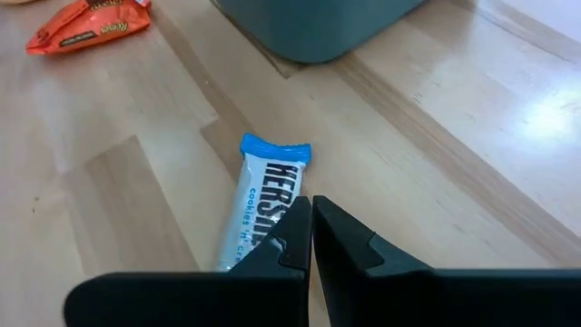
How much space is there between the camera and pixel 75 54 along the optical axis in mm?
204

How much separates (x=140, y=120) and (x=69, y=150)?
41 mm

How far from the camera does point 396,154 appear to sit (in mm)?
139

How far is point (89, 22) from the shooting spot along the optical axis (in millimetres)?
192

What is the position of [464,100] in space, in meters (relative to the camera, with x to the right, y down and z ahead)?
(0.090, -0.032, 0.150)

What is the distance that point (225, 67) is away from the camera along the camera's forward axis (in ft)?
0.593

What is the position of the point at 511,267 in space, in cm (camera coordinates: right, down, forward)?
(8.4, 4.0, 11.1)

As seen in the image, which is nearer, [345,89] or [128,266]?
[128,266]

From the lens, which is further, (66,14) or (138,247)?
(66,14)

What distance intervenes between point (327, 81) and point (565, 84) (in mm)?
120

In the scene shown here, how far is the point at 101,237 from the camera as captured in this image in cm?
13.4

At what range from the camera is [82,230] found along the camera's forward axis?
0.137m

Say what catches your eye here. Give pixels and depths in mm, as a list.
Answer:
- blue-and-white candy bar [261, 200]: 124 mm
- wooden worktop [454, 163]: 134 mm

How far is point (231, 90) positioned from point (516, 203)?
5.85 inches

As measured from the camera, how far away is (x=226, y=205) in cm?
13.6

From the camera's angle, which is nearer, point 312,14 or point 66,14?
point 312,14

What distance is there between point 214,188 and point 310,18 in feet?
0.303

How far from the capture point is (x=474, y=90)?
0.153 metres
